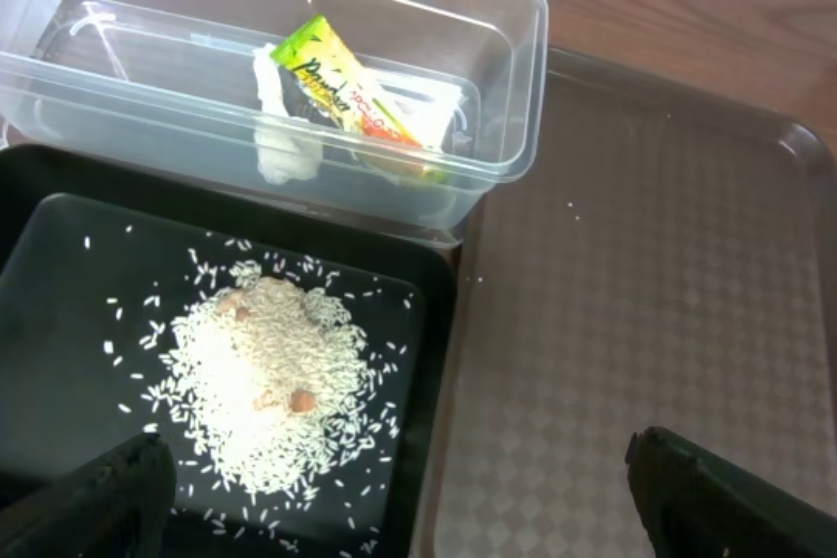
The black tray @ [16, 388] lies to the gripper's left.
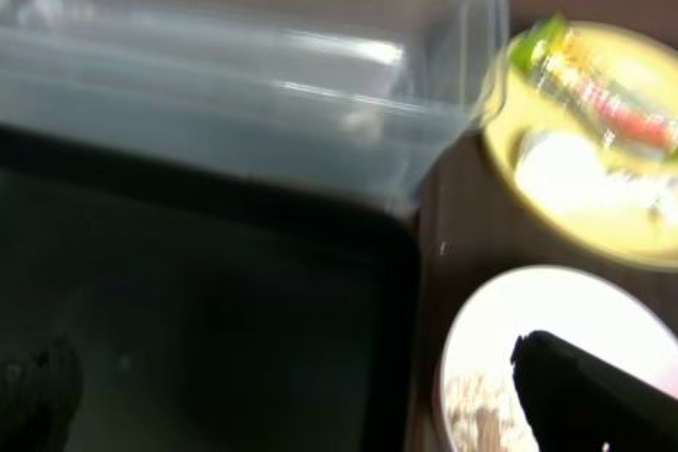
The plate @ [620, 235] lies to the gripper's right.
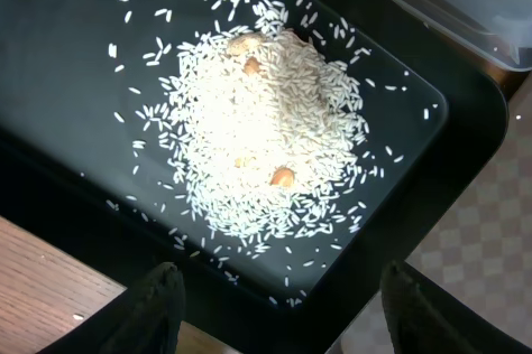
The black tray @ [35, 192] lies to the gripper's left.
